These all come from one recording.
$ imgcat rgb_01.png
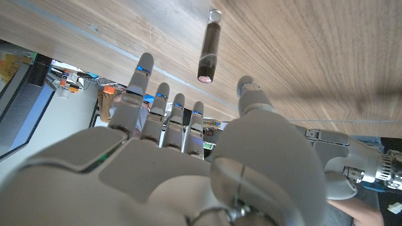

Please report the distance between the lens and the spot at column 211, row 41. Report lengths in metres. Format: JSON {"value_m": 0.152}
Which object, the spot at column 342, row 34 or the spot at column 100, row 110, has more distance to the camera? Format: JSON {"value": "spot at column 100, row 110"}
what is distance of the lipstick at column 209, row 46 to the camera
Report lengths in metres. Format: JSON {"value_m": 0.151}
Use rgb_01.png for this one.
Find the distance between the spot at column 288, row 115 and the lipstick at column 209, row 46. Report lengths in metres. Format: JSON {"value_m": 0.440}
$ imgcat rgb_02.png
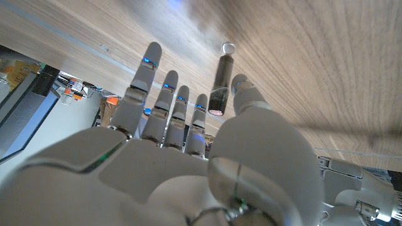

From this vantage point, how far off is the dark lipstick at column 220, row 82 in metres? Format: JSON {"value_m": 0.144}
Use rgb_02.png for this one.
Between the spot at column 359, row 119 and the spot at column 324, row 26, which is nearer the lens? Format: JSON {"value": "spot at column 324, row 26"}
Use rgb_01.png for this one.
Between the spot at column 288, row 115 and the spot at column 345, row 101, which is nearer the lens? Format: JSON {"value": "spot at column 345, row 101"}
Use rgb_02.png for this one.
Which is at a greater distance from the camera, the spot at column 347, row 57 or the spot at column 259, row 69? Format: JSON {"value": "spot at column 259, row 69"}
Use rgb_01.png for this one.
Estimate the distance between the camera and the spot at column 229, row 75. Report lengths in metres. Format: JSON {"value_m": 0.296}
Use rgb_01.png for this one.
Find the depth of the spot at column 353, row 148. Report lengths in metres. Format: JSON {"value_m": 0.261}
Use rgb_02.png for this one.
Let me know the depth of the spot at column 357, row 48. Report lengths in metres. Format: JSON {"value_m": 0.125}
